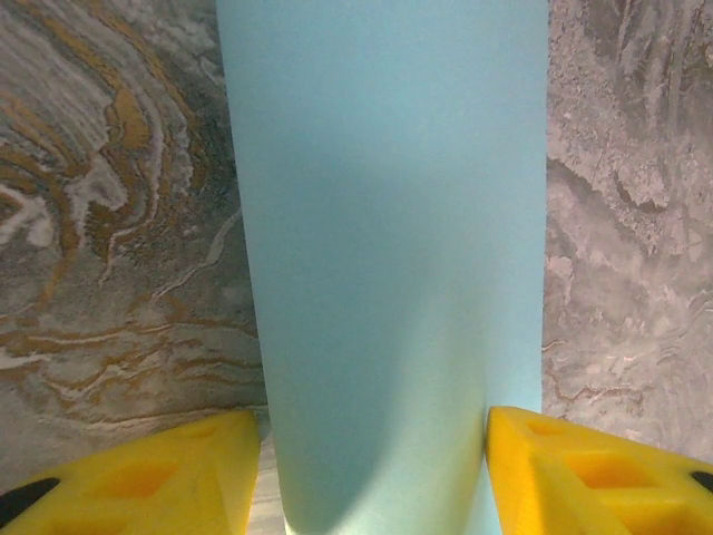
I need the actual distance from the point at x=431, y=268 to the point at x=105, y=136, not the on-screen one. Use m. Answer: The distance is about 0.064 m.
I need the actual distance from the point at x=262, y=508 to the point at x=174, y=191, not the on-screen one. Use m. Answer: The distance is about 0.072 m.
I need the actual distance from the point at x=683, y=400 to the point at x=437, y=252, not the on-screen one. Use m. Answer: The distance is about 0.189 m.
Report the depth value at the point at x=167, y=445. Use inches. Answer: The point at x=167, y=445 sits about 2.9 in away.
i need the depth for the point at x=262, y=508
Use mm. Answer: Approximately 99 mm.
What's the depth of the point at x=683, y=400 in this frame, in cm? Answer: Close to 20.5 cm.
